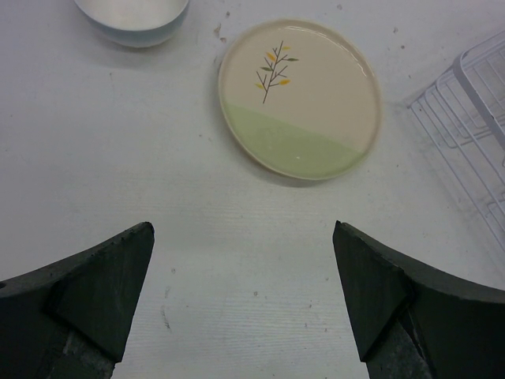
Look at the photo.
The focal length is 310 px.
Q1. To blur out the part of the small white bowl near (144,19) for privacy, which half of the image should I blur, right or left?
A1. left

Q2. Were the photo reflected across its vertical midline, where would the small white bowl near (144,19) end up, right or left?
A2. right

